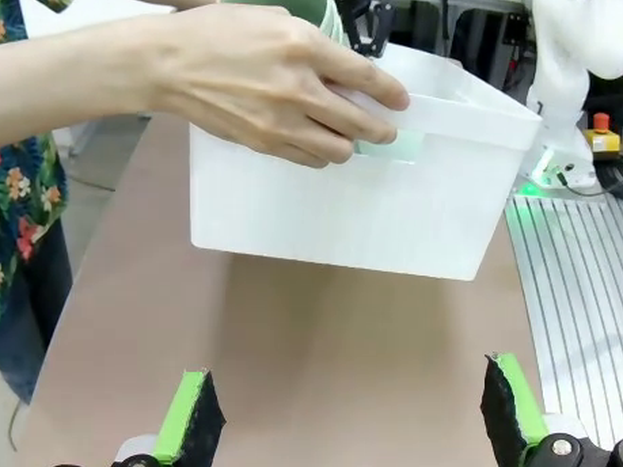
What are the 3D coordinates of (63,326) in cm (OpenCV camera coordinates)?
(-31.8, 12.0, 56.8)

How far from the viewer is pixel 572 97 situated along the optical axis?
828 millimetres

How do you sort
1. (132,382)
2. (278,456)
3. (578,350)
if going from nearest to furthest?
1. (278,456)
2. (132,382)
3. (578,350)

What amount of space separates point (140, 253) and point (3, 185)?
0.753ft

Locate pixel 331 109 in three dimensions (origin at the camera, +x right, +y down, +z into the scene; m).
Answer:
(0.011, -0.070, 0.271)

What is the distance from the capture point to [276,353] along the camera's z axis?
563mm

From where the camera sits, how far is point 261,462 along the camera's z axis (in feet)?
1.564

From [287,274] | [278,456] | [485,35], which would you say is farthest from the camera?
[485,35]

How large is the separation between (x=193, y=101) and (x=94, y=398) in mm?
406

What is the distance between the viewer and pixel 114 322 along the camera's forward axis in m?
0.579

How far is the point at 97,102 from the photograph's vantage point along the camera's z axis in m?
0.260

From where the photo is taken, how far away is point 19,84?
0.802 ft

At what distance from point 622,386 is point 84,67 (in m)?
0.846

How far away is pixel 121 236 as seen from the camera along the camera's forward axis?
0.671 metres

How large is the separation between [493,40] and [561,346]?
5.730 ft

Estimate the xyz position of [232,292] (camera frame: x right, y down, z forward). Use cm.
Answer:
(-10.0, 7.5, 61.7)

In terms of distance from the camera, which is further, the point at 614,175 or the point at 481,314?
the point at 614,175

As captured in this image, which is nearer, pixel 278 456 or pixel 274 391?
pixel 278 456

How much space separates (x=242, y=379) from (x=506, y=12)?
6.298ft

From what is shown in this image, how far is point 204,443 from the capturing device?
0.114 metres

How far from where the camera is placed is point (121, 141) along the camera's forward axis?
89.52 inches

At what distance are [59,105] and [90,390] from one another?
1.253 ft
